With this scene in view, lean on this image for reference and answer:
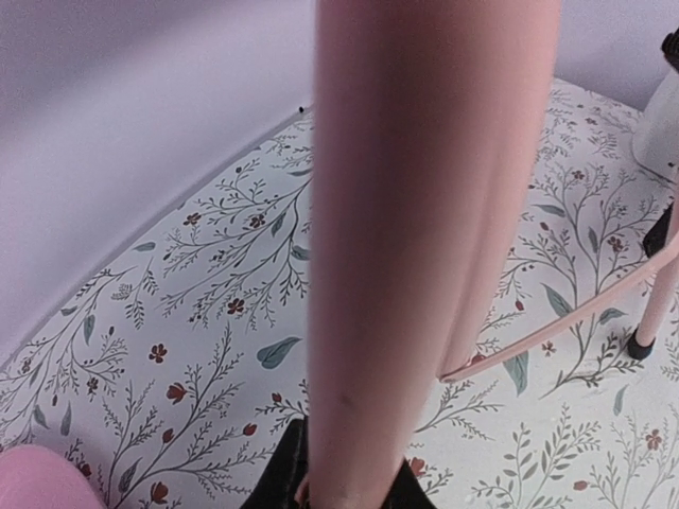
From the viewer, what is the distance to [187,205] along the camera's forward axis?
1.190 feet

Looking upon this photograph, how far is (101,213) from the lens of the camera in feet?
1.079

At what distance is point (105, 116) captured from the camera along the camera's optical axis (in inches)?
11.44

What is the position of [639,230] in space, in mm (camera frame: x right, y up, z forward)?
(274, 17, 248)

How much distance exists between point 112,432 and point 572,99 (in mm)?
626

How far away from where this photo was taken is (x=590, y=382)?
184 millimetres

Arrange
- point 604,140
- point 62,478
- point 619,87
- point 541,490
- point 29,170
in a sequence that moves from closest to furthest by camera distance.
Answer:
point 541,490 → point 62,478 → point 29,170 → point 604,140 → point 619,87

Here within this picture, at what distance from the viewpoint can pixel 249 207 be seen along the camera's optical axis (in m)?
0.343

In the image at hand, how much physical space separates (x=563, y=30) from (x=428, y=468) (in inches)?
23.34

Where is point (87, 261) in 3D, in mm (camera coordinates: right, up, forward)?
(-271, -13, 331)

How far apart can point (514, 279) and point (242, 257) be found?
220 millimetres

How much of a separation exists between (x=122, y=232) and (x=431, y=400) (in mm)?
349

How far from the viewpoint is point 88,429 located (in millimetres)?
213

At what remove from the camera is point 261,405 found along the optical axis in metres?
0.217

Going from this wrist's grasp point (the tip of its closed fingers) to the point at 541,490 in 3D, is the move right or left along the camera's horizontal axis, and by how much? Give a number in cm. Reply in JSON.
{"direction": "right", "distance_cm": 11.7}

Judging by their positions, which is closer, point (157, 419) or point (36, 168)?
point (157, 419)

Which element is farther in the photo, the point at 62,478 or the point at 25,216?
the point at 25,216

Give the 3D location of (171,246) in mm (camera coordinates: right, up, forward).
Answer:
(-160, 3, 327)

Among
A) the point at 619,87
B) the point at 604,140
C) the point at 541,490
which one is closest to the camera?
the point at 541,490

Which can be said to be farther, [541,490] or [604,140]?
[604,140]

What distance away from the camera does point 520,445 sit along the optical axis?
17.2 centimetres

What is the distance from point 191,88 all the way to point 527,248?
0.368 metres

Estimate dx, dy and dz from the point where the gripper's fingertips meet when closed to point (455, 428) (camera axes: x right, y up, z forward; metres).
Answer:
(0.070, -0.054, 0.094)

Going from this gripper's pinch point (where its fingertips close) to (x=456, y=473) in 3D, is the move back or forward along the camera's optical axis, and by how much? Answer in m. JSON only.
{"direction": "forward", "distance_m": 0.077}

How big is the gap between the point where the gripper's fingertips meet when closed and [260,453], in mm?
134

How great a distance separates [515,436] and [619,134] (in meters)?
0.385

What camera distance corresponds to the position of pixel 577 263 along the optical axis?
24.2 centimetres
